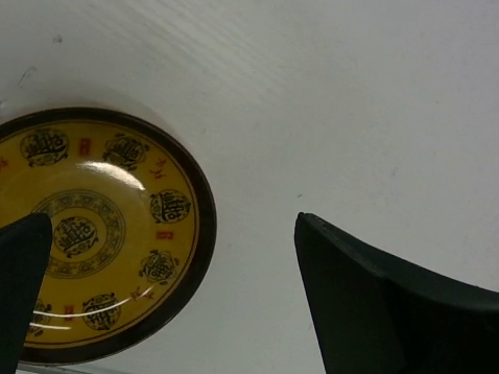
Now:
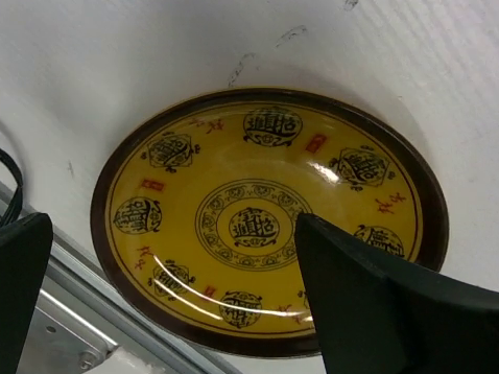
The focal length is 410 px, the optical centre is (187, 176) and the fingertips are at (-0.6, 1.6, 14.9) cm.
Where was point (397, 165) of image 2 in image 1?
[146, 139]
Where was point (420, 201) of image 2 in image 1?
[174, 158]
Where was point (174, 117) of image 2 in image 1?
out of view
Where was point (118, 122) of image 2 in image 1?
out of view
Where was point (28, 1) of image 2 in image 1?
out of view
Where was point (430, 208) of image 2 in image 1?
[183, 160]
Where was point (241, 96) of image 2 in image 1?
[6, 131]
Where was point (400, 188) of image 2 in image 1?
[158, 154]
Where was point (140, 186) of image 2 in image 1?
out of view
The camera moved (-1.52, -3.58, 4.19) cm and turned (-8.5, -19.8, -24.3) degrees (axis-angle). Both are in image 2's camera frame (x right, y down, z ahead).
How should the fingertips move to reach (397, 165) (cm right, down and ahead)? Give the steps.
Match in image 1: (146, 139)
Lens distortion: small
With the camera's turn undone = (146, 139) rotated by (8.5, 19.8, 24.3) degrees = (320, 92)
Disparity in x = 320 - 397 = -77 px
Pixels from centre = 320 - 187 = 133 px
Depth = (focal length * move right - pixels from centre * move ahead) / disparity = (410 * (-1.52) - 133 * 4.19) / (-77) = (-623.2 - 557.27) / (-77) = -1180.47 / (-77) = 15.3 cm
Right of the camera = (x - centre x) * depth / focal length = (397 - 187) * 15.3 / 410 = 7.8 cm
Down from the camera = (y - centre y) * depth / focal length = (165 - 176) * 15.3 / 410 = -0.4 cm
From the fingertips = (right, down, depth) - fingertips = (7.8, -0.4, 15.3) - (-0.6, 1.6, 14.9) = (8.4, -2.0, 0.4) cm
Is that point where the fingertips would close? no
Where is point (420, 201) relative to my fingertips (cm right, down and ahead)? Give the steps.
Match in image 1: (174, 158)
Lens distortion: small
With the camera's turn undone = (174, 158) rotated by (8.5, 19.8, 24.3) degrees = (340, 122)
Disparity in x = 340 - 420 = -80 px
Pixels from centre = 340 - 187 = 153 px
Depth = (focal length * move right - pixels from centre * move ahead) / disparity = (410 * (-1.52) - 153 * 4.19) / (-80) = (-623.2 - 641.07) / (-80) = -1264.27 / (-80) = 15.8 cm
Right of the camera = (x - centre x) * depth / focal length = (420 - 187) * 15.8 / 410 = 9.0 cm
Down from the camera = (y - centre y) * depth / focal length = (201 - 176) * 15.8 / 410 = 1.0 cm
From the fingertips = (right, down, depth) - fingertips = (9.0, 1.0, 15.8) - (-0.6, 1.6, 14.9) = (9.6, -0.6, 0.9) cm
Is that point where the fingertips would close? no
